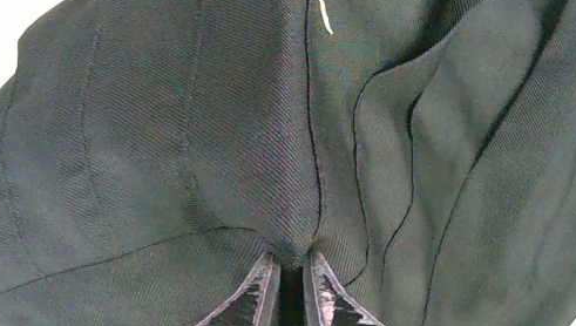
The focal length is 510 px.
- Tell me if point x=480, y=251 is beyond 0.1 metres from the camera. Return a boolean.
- true
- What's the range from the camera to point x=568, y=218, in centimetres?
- Roughly 26.4 centimetres.
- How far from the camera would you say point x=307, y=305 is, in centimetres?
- 10.7 centimetres or so.
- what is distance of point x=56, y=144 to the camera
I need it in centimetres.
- About 16.1 centimetres.
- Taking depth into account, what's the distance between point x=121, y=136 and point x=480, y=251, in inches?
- It comes to 7.2 inches.
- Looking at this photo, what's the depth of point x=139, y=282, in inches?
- Point x=139, y=282 sits about 6.2 inches away.
